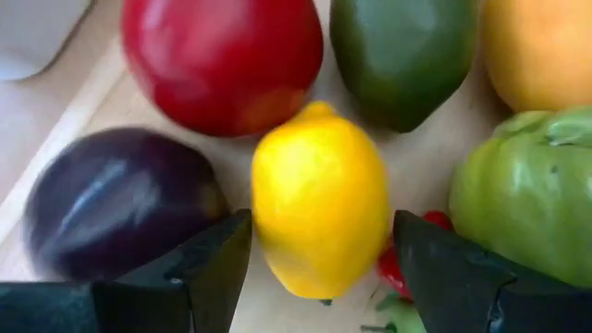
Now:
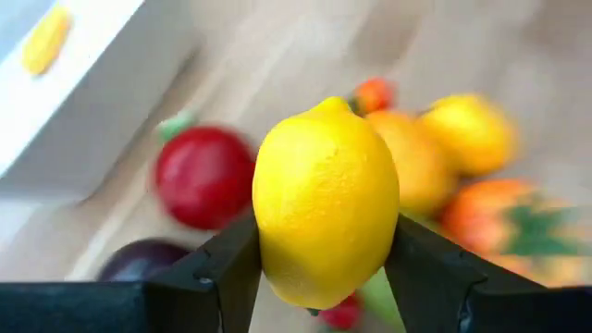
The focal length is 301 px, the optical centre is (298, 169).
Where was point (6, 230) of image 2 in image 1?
out of view
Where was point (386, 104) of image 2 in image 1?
out of view
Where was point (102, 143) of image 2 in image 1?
out of view
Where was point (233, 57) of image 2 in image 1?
out of view
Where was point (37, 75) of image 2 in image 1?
out of view
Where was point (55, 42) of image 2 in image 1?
out of view
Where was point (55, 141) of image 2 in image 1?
out of view
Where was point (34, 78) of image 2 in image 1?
out of view
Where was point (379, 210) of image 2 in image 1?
moved
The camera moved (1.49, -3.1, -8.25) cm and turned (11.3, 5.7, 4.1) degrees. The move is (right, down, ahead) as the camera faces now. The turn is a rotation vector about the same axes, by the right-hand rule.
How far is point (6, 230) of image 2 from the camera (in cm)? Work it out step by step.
Same point in image 1: out of view, so can't triangulate
Depth by eye: about 21.1 cm
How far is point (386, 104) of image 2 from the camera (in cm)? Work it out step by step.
Same point in image 1: out of view, so can't triangulate
Depth by eye: about 22.1 cm
